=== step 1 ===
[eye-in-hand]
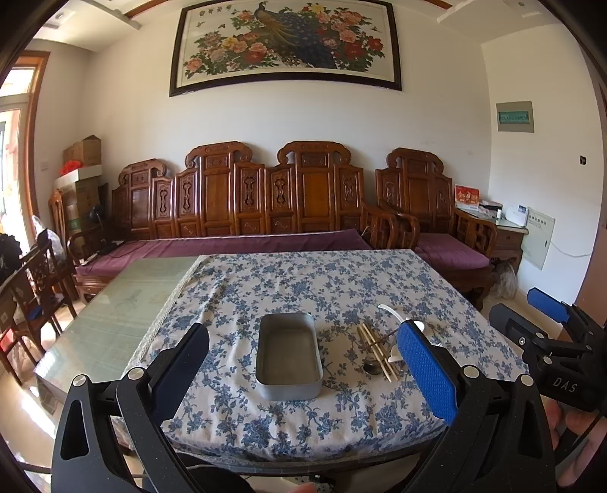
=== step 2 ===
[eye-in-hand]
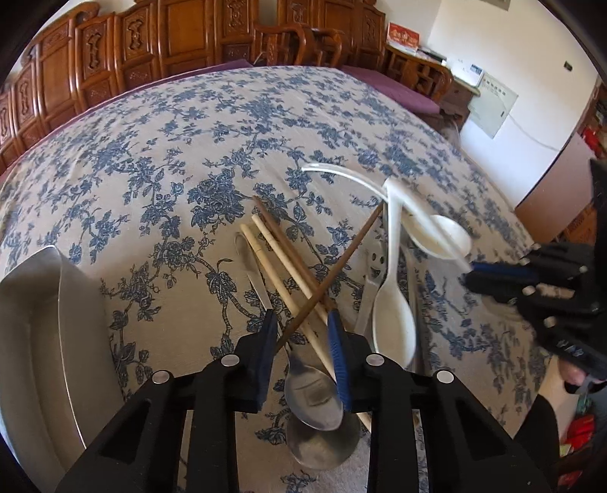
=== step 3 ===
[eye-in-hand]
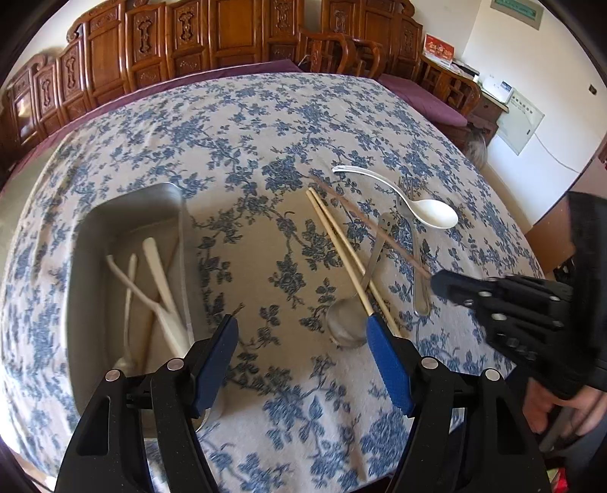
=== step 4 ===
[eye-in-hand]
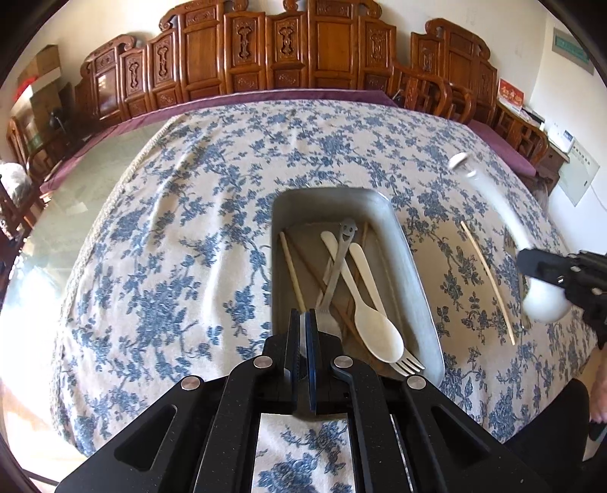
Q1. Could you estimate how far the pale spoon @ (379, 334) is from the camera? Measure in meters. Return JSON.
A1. {"answer_m": 0.186}

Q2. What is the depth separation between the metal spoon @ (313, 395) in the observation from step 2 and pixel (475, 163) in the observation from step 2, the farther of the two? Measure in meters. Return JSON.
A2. {"answer_m": 1.159}

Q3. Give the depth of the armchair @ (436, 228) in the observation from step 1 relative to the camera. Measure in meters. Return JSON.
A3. {"answer_m": 1.654}

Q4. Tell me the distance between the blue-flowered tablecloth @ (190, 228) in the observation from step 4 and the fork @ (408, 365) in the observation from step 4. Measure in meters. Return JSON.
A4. {"answer_m": 0.290}

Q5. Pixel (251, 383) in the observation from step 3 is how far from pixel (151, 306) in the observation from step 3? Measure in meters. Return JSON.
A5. {"answer_m": 0.110}

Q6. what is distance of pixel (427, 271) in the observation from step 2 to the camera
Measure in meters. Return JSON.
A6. {"answer_m": 0.179}

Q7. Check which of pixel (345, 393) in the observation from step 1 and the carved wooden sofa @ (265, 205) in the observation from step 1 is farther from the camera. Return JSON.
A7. {"answer": "carved wooden sofa @ (265, 205) in the observation from step 1"}

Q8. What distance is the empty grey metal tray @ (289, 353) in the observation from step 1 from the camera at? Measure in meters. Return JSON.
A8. {"answer_m": 0.492}

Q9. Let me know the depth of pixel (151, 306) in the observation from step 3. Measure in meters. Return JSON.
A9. {"answer_m": 0.172}

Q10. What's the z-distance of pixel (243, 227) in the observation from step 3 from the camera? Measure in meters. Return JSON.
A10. {"answer_m": 0.232}

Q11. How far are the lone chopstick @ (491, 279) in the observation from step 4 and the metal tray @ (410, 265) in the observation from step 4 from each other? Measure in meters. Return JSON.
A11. {"answer_m": 0.161}

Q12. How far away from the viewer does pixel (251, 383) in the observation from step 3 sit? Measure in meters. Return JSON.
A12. {"answer_m": 0.163}

